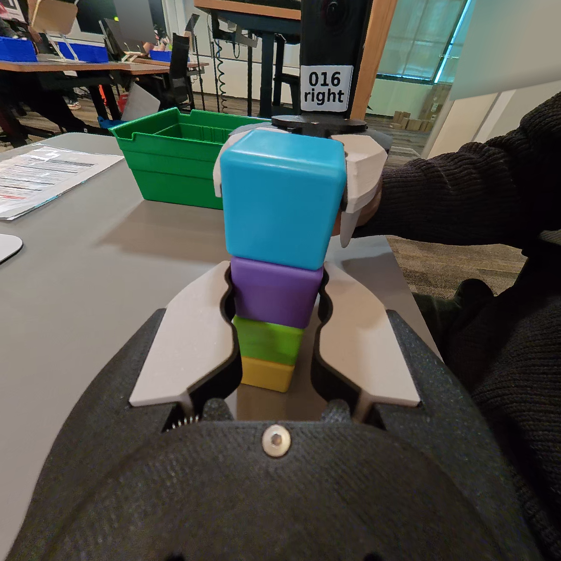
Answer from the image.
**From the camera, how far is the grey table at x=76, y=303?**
Roughly 0.229 meters.

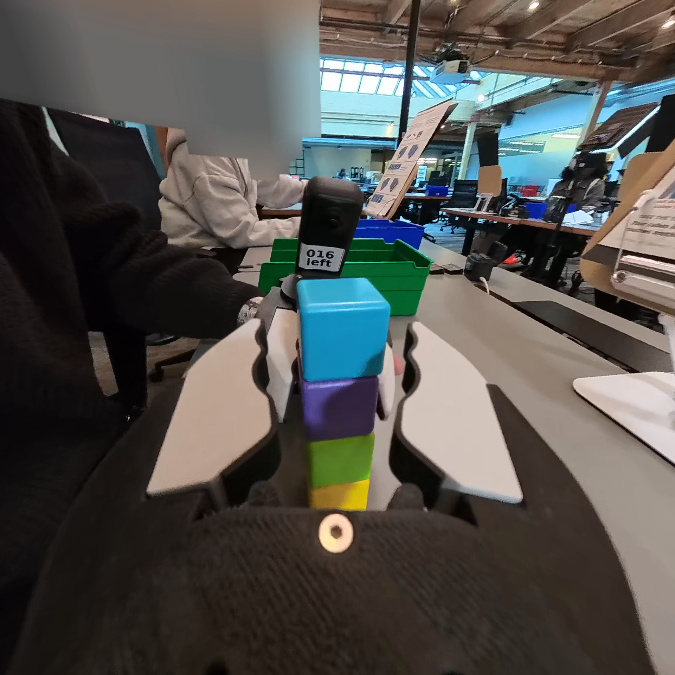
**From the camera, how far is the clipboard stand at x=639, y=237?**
Roughly 0.273 meters.

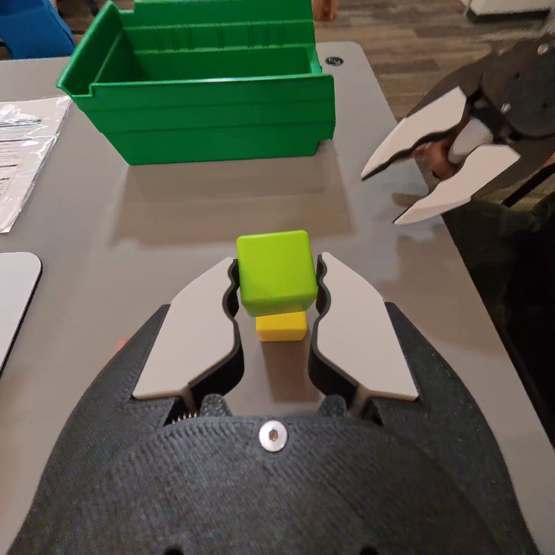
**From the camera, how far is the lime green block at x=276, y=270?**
Roughly 0.125 meters.

